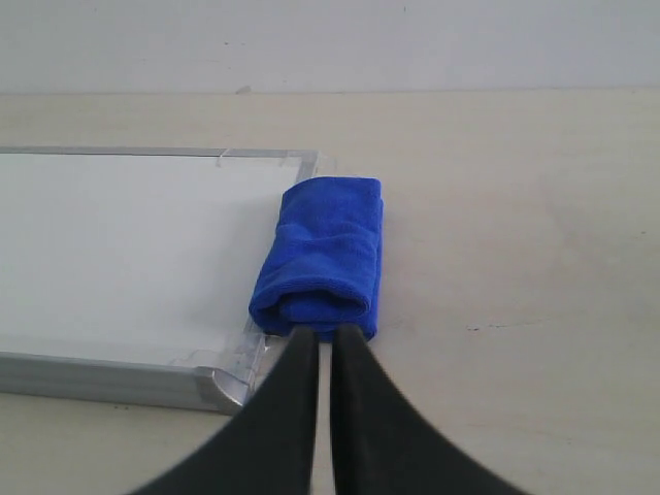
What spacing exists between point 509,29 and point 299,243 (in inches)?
16.49

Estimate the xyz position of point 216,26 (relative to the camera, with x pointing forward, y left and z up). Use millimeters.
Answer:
(656, 144, 256)

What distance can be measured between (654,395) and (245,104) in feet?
1.78

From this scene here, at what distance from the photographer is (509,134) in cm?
55.4

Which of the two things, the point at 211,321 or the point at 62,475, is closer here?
the point at 62,475

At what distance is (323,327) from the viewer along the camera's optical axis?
1.069ft

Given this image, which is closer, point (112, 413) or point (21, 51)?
point (112, 413)

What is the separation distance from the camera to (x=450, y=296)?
362 mm

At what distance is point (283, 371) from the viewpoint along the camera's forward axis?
0.299 feet

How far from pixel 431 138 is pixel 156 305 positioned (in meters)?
0.34

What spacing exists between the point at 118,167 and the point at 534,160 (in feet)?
1.41

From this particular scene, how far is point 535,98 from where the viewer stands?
62.8 centimetres

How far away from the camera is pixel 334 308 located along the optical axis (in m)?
0.33

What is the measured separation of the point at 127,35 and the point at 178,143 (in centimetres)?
20.7

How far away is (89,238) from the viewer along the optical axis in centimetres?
44.3

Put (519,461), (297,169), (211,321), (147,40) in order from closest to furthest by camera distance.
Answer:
(519,461) < (211,321) < (297,169) < (147,40)

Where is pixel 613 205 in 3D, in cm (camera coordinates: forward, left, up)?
(43.8, -24.3, 1.7)

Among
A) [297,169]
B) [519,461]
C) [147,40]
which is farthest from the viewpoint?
[147,40]

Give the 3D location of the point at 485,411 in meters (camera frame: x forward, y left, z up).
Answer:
(0.290, -0.089, -0.105)

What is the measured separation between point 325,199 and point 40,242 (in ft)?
0.82

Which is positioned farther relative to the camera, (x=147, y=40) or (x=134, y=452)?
(x=147, y=40)

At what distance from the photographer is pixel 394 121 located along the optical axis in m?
0.60

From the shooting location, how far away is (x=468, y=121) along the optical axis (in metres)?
0.59
